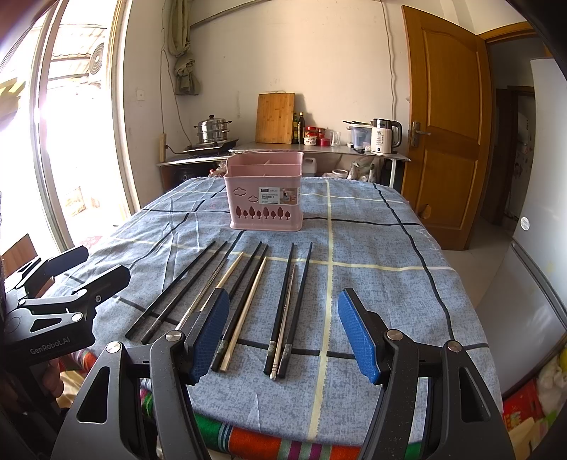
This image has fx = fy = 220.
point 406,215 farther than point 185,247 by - 0.09 m
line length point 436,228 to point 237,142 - 1.82 m
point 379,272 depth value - 0.30 m
